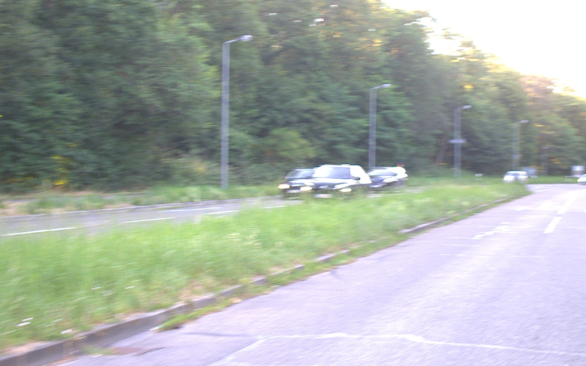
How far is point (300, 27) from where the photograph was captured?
78.6 m

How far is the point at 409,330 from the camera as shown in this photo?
10.9 metres

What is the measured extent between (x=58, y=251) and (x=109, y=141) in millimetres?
37134

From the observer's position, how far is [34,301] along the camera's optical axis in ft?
31.3

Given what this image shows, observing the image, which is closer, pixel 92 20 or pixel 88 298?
pixel 88 298

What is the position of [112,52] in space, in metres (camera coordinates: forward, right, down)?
(45.95, -7.40, -5.32)

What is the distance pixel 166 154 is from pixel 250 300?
4334 centimetres

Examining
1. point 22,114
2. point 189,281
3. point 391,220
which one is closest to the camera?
point 189,281

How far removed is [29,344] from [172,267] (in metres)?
3.93

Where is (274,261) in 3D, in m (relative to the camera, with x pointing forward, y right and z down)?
(15.53, -0.26, 1.08)

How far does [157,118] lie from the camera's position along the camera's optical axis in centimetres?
4851

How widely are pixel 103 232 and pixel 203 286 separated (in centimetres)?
139

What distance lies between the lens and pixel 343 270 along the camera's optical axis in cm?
1716

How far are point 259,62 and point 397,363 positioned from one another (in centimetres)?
6037

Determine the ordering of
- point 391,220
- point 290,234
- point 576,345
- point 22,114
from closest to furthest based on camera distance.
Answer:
point 576,345
point 290,234
point 391,220
point 22,114

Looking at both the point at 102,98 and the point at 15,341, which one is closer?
the point at 15,341

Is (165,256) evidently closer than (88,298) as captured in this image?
No

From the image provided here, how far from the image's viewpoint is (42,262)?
10551 mm

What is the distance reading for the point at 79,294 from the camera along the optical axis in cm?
1033

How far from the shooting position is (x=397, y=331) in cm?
1084

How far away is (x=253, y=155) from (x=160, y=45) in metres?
18.6

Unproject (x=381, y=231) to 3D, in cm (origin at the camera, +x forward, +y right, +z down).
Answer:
(2323, 185, 99)

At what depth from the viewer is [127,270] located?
447 inches
